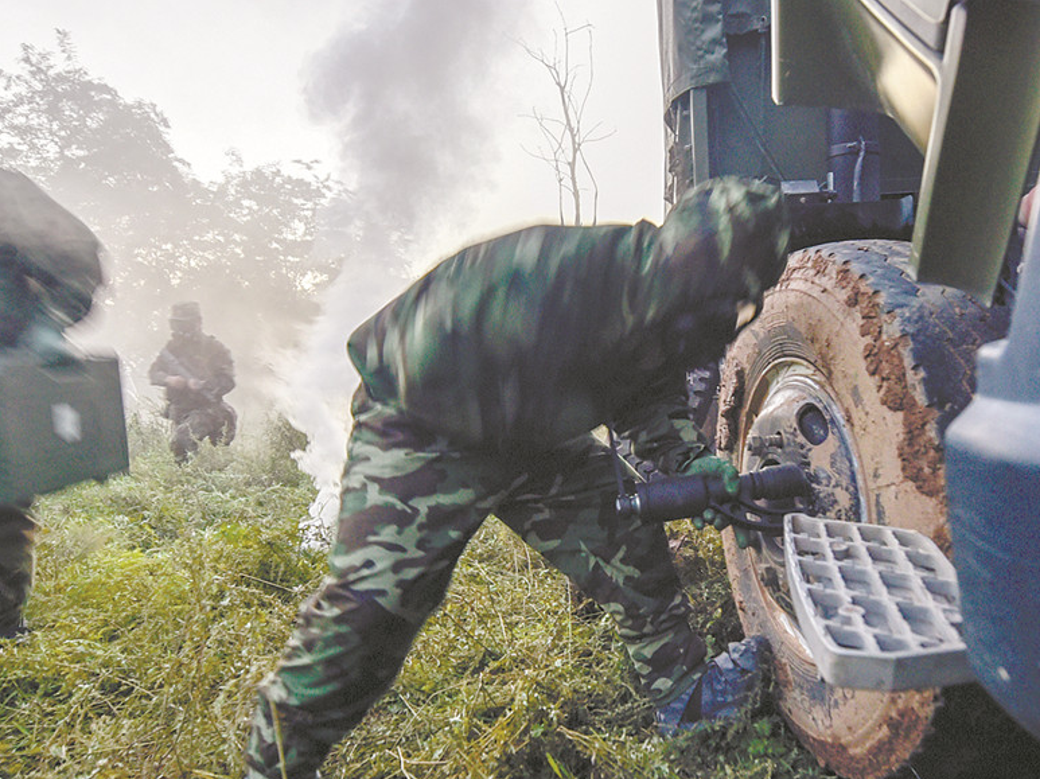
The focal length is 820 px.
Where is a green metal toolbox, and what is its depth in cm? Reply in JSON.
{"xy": [26, 424], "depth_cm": 162.9}
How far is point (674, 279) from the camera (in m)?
1.410
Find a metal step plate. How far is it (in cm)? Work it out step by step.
Location: (875, 604)
Edges: (785, 518), (959, 682)
Apparent size = sqrt((959 - 785)^2 + (682 - 518)^2) = 239 px
True size: about 31.7 cm
Distance = focal length * true size / apparent size = 820 * 31.7 / 239 = 108.8 cm
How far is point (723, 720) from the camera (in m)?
1.684
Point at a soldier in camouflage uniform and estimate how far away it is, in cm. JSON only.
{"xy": [524, 464], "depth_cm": 161.8}
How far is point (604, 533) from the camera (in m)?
1.746
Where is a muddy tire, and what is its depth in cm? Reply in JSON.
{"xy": [867, 464], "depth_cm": 140.1}
